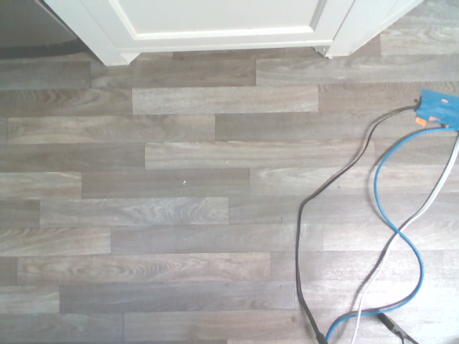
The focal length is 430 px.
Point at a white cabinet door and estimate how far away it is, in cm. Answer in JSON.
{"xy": [222, 18], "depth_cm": 84.0}
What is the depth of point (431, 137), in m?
1.020
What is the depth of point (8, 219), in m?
1.029
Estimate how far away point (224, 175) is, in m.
1.021
